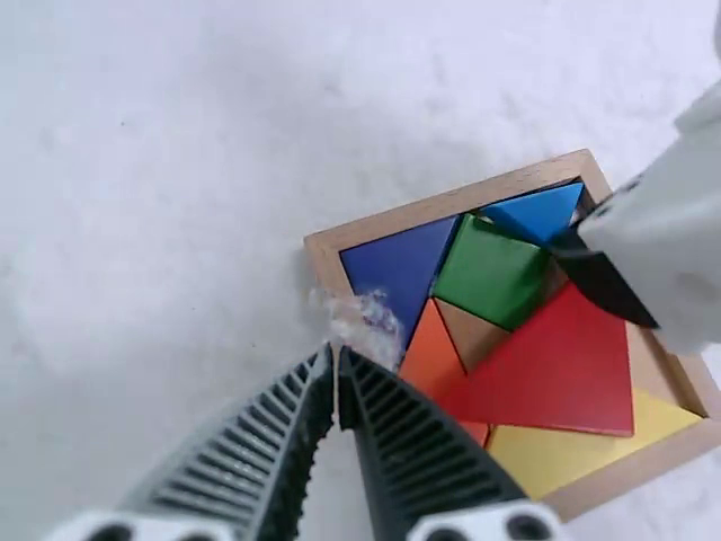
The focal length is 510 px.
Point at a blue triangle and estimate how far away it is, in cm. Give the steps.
Position in the image: (534, 216)
Endpoints: (530, 193), (542, 245)
Span in pixels = √((542 − 530)² + (245 − 193)²) = 53 px
True span ≈ 2.1 cm
Distance from the camera = focal length × true span ÷ span in pixels = 510 × 2.1 ÷ 53 = 20.2 cm
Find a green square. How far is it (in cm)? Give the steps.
Position in the image: (491, 276)
Endpoints: (449, 253), (542, 296)
Span in pixels = √((542 − 449)² + (296 − 253)²) = 102 px
True span ≈ 3.6 cm
Distance from the camera = focal length × true span ÷ span in pixels = 510 × 3.6 ÷ 102 = 18.0 cm
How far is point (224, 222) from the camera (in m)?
0.186
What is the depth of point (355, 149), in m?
0.202
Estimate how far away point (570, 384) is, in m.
0.168
